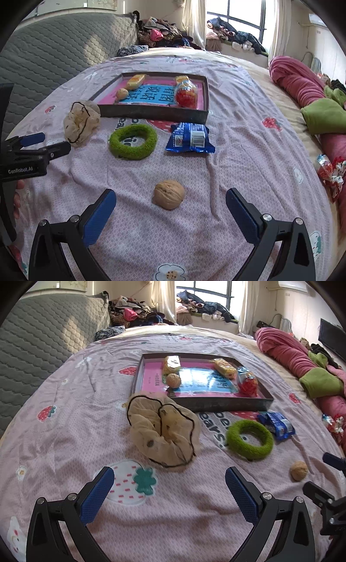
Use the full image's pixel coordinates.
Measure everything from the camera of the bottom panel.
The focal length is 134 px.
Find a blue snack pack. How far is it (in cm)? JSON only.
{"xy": [277, 424], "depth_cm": 18.4}
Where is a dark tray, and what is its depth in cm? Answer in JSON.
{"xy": [226, 405], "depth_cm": 23.2}
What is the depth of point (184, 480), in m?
0.15
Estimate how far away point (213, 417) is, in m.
0.23
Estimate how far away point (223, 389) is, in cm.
28.7
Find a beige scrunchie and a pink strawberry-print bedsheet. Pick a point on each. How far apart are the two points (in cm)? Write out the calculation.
Beige scrunchie: at (161, 430), depth ≈ 17.1 cm
Pink strawberry-print bedsheet: at (65, 432), depth ≈ 18.3 cm
Difference in the image plane ≈ 17.6 cm
Depth difference = 18.3 − 17.1 = 1.2 cm
Straight-line distance = √(difference in the image plane² + depth difference²) = √(17.6² + 1.2²) = 17.6 cm
